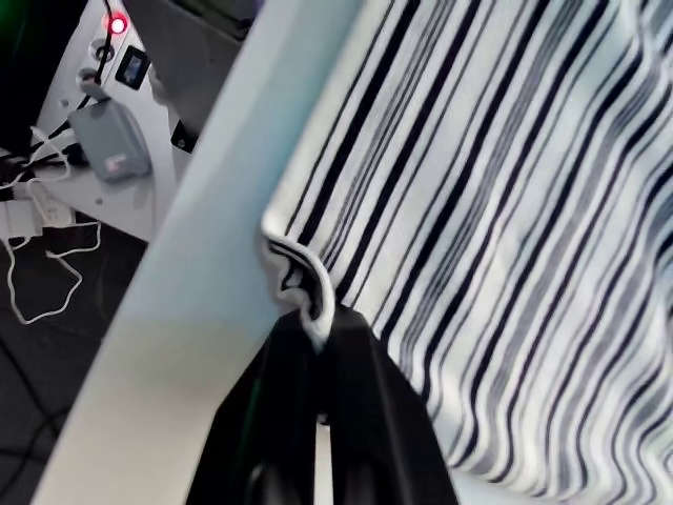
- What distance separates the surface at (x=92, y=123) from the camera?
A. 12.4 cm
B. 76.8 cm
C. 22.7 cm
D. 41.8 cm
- D. 41.8 cm
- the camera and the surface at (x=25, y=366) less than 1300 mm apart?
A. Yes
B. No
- A. Yes
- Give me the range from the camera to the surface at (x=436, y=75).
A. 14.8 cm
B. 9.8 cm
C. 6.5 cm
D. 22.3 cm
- B. 9.8 cm
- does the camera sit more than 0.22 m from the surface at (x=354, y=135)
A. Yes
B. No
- B. No
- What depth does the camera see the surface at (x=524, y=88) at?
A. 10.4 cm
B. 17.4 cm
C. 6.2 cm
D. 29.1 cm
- A. 10.4 cm
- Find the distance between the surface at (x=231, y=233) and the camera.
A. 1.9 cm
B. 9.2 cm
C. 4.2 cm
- B. 9.2 cm
